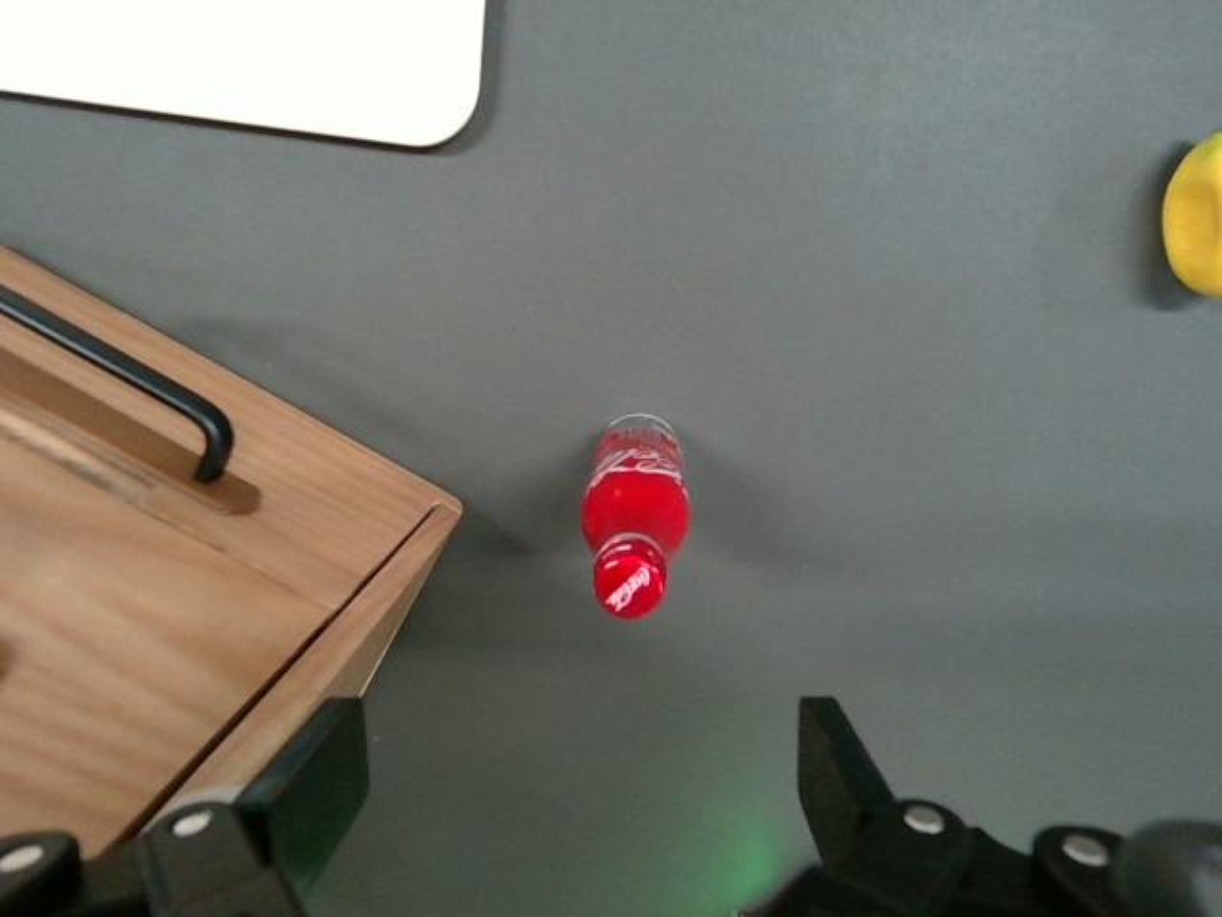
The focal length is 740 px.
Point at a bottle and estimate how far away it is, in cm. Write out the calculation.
Pixel: (634, 505)
Edge pixels: (581, 516), (688, 516)
Apparent size = 688 - 581 = 107 px
True size ≈ 4.9 cm
Distance = focal length * true size / apparent size = 740 * 4.9 / 107 = 33.9 cm
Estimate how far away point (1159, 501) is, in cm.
45.5
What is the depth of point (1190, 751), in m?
0.51
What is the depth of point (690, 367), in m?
0.44
